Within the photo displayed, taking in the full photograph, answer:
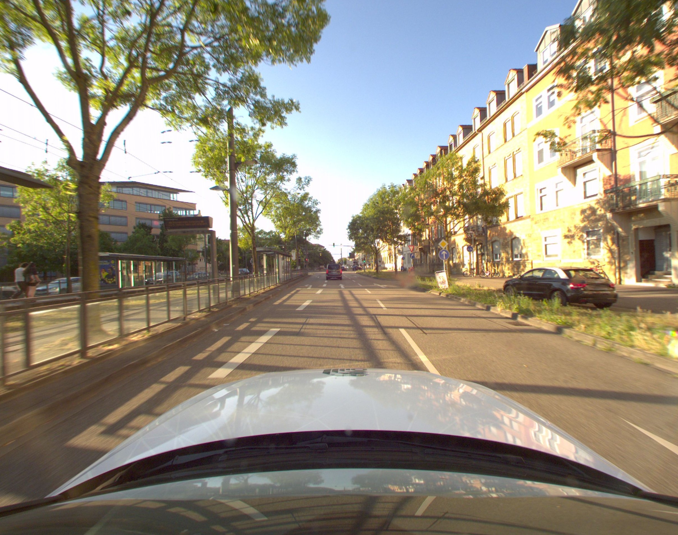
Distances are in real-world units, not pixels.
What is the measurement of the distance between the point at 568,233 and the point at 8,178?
24453 millimetres

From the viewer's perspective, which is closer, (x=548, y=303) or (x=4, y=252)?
(x=548, y=303)

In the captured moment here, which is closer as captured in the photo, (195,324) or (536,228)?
(195,324)

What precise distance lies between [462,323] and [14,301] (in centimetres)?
823

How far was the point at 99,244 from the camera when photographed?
4989 mm

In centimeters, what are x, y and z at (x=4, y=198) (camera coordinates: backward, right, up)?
(-4768, -5824, 1189)

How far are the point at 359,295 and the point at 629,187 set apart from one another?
15.5m

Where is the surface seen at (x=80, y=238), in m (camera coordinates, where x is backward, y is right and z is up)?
(-4.84, -4.58, 0.51)

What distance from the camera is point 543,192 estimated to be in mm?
20127

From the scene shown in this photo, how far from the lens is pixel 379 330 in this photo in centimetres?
660

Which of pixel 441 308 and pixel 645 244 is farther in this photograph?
pixel 645 244

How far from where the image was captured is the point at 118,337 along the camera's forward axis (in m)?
4.68

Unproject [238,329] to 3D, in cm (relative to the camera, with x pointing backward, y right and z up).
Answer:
(-686, -253, -155)

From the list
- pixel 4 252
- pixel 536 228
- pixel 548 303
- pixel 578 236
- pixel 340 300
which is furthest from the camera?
pixel 4 252

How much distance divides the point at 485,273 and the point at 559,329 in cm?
2091

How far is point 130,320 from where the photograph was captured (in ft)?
23.0

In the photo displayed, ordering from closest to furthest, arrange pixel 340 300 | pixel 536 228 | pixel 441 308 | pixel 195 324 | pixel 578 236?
pixel 195 324 < pixel 441 308 < pixel 340 300 < pixel 578 236 < pixel 536 228

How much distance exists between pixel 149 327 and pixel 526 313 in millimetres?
9607

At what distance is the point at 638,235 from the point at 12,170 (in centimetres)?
2261

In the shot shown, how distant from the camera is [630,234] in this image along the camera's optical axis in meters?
14.4

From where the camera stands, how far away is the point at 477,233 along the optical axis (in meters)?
27.4

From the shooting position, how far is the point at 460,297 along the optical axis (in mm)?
11797

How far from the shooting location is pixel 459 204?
15021mm
